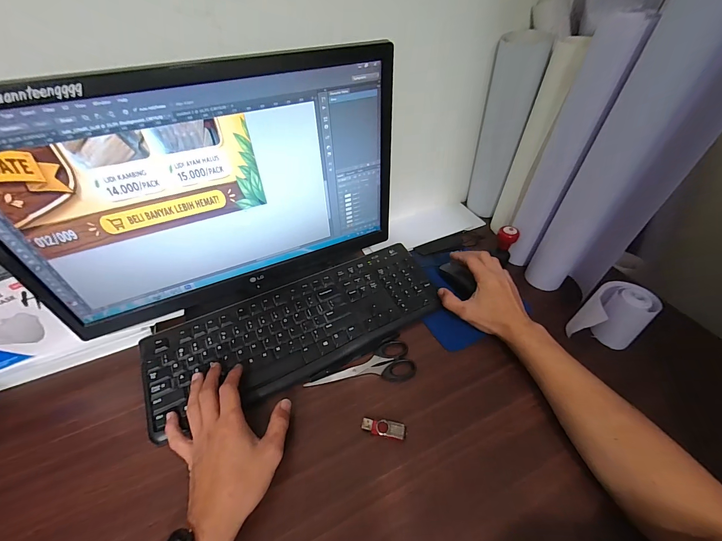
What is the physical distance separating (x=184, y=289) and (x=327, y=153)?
25.9 cm

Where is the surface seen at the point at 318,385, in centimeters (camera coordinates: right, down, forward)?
(-5.8, 15.6, 42.4)

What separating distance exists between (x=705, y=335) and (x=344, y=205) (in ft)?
2.05

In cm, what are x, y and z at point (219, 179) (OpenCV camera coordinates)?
(-16.0, -10.3, 35.3)

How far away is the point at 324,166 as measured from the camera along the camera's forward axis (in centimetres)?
40.2

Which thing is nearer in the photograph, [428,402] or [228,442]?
[228,442]

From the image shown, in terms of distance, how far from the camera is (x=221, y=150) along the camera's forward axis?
336mm

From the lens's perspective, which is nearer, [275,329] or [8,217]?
[8,217]

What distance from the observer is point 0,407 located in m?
0.42

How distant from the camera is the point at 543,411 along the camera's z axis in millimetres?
403

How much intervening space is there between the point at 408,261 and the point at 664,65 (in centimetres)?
38.3

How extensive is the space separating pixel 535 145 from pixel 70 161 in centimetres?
61.1

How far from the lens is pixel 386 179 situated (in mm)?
453

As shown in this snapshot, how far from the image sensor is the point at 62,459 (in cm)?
37.3

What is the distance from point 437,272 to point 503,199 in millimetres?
218

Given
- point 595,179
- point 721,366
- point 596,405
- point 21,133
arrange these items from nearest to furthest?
point 21,133, point 596,405, point 595,179, point 721,366

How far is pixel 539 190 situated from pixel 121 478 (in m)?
0.69

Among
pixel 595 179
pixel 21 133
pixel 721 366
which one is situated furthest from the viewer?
pixel 721 366

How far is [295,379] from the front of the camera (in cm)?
42.8

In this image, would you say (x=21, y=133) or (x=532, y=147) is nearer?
(x=21, y=133)

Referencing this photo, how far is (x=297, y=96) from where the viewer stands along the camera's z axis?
33.6 cm

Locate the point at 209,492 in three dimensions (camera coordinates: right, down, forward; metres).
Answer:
(-0.146, 0.214, 0.302)

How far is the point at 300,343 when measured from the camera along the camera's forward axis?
0.45m
